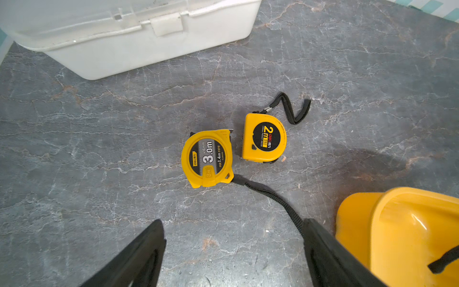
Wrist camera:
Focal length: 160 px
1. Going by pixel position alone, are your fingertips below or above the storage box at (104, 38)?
below
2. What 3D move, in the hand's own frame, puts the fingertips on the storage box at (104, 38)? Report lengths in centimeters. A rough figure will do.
13 cm to the left, 10 cm up and 12 cm forward
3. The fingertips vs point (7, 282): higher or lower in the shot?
higher
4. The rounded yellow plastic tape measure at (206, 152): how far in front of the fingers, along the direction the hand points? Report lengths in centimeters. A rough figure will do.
9 cm
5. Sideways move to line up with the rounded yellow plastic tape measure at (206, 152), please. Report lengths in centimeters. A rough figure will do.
3 cm to the left
